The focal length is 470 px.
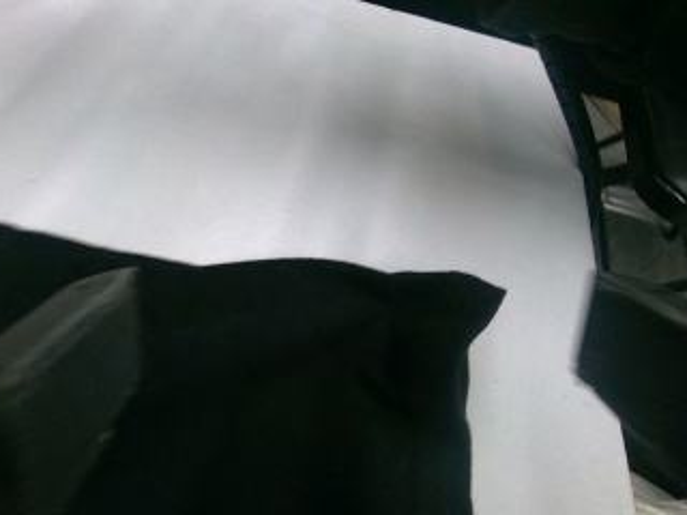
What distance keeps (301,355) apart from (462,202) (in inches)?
4.52

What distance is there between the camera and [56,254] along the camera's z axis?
174mm

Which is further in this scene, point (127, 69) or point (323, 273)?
point (127, 69)

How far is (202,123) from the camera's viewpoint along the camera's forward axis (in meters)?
0.226

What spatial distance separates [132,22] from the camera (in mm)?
255

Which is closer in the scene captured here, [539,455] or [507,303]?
[539,455]

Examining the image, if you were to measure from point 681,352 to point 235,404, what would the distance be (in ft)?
0.410

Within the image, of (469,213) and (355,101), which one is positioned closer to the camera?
(469,213)

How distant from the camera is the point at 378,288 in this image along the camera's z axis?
0.622ft

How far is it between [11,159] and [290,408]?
161mm

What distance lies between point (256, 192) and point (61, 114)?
100 millimetres

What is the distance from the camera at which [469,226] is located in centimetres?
22.5

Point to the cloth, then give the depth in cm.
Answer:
(290, 376), 16.5 cm

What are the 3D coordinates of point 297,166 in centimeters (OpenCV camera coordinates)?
(-2.2, -4.4, 22.4)

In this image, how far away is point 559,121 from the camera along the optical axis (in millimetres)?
283

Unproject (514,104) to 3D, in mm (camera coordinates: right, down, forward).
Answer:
(101, -92, 283)

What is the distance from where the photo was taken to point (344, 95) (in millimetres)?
257

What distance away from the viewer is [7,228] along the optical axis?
0.176 metres
